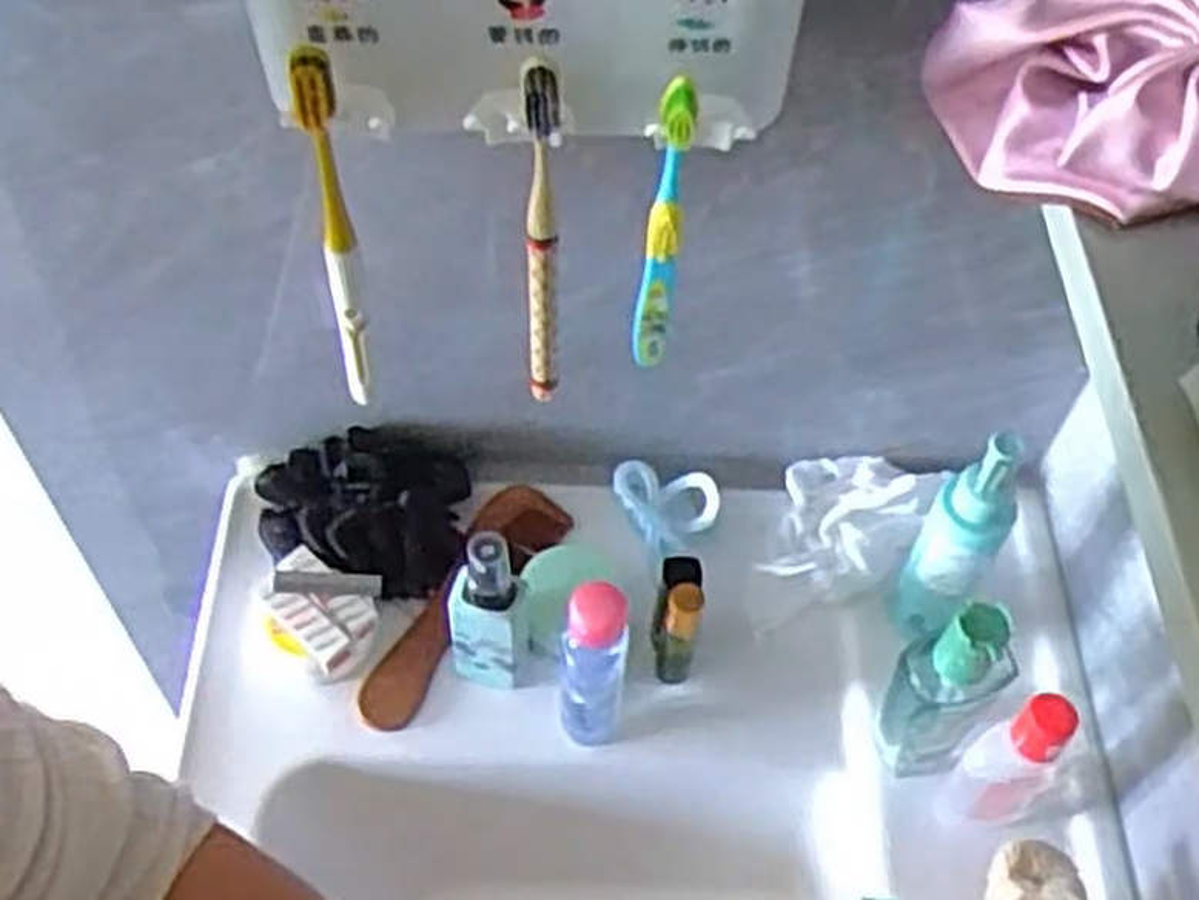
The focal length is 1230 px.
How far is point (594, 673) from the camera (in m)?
0.609
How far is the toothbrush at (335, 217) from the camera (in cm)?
47.8
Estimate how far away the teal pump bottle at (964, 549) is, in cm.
63.0
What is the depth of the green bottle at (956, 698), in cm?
59.7
